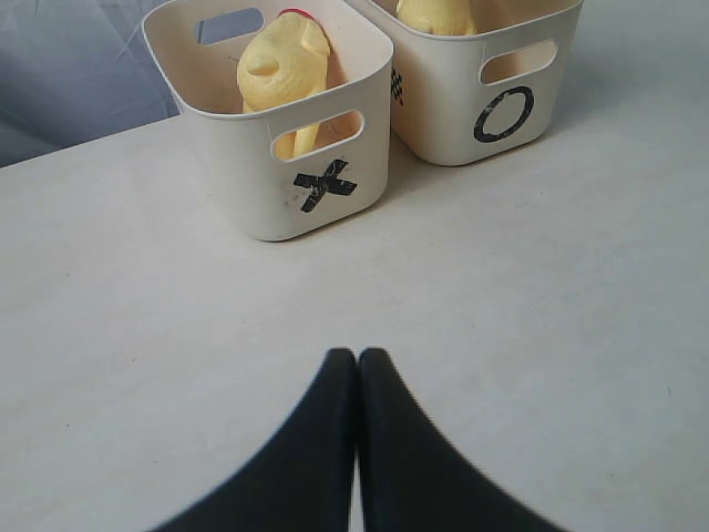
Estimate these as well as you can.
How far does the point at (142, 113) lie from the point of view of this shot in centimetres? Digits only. 82.1
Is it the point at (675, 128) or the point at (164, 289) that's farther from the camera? point at (675, 128)
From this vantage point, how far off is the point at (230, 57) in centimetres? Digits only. 60.2
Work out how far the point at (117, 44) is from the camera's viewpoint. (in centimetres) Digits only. 73.6
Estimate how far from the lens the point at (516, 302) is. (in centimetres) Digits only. 43.4
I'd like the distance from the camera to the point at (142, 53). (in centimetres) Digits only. 75.4
